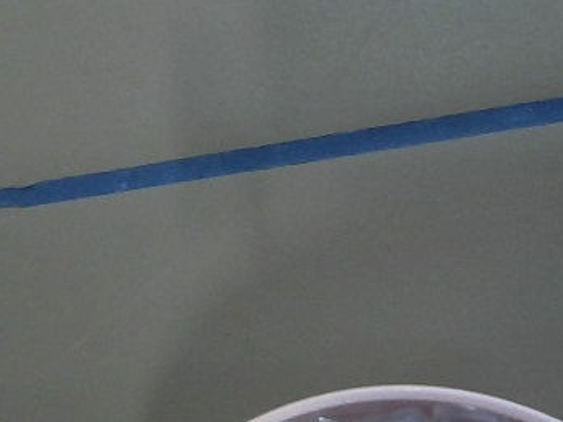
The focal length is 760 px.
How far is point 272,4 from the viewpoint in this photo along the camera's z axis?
32.2 cm

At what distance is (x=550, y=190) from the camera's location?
0.957 ft

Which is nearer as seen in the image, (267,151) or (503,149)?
(503,149)

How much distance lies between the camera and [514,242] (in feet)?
0.96

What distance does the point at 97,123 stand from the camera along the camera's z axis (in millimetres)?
338

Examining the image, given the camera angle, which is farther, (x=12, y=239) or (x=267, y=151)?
(x=12, y=239)

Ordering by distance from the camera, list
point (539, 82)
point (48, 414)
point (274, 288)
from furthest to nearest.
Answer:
point (48, 414) → point (274, 288) → point (539, 82)

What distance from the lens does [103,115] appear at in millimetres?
337

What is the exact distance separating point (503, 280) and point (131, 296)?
0.506 feet

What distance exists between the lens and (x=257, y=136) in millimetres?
321

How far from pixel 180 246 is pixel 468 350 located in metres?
0.13

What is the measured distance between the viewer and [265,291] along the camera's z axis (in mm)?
317

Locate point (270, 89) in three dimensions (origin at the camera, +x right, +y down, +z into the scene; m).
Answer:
(-0.005, -0.052, 0.321)

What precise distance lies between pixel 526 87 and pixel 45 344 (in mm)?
228

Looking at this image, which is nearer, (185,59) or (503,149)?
(503,149)

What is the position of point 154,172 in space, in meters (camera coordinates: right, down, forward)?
(-0.054, -0.017, 0.331)

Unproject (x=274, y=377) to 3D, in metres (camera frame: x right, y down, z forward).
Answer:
(-0.003, 0.067, 0.315)

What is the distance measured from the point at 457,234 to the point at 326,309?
0.201ft

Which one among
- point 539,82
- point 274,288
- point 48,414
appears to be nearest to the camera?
point 539,82

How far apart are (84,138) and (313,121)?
0.333 ft

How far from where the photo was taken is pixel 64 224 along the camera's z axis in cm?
33.9

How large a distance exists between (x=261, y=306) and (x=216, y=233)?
0.04m

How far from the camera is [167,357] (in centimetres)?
32.6
